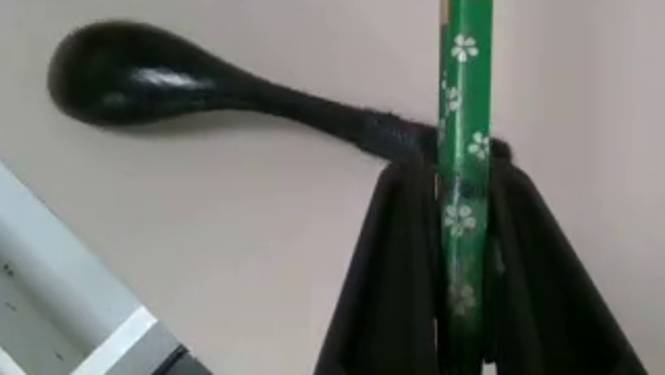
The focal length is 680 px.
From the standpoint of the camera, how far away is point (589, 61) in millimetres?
238

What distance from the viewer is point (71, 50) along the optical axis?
0.224 metres

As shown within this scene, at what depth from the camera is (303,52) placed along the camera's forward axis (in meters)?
0.240

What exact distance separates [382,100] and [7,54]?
128mm

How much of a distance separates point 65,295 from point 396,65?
20.47 inches

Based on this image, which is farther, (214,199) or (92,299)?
(92,299)

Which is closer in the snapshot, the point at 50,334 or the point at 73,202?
the point at 73,202

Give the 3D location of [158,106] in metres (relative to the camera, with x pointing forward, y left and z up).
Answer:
(0.217, 0.053, 0.025)

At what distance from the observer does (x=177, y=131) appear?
0.233 m

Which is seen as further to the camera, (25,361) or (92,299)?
(92,299)

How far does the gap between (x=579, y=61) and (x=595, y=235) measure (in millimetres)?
64

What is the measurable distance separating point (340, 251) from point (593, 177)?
9.1cm

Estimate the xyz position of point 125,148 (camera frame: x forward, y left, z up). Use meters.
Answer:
(0.233, 0.068, 0.013)

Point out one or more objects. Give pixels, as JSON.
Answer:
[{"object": "chopsticks", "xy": [469, 69]}]

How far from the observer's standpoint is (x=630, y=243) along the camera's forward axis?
0.721 feet

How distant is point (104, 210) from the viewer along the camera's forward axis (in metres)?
0.227

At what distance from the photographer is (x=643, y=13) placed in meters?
0.243

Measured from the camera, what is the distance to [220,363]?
8.38 inches
